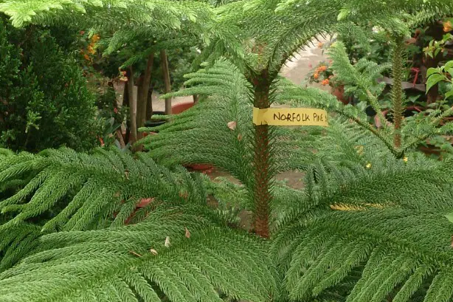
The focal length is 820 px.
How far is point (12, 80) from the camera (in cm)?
128.4
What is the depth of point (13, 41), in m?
1.284
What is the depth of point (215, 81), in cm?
124.4
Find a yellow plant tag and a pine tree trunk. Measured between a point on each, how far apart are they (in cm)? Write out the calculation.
Yellow plant tag: pixel (290, 117), depth ~ 108.8 cm
Pine tree trunk: pixel (263, 131), depth ~ 111.9 cm
Gap across the image ~ 4.2 cm
Depth gap = 111.9 - 108.8 = 3.1 cm
Straight-line distance = sqrt(gap across the image**2 + depth gap**2) = sqrt(4.2**2 + 3.1**2) = 5.2 cm
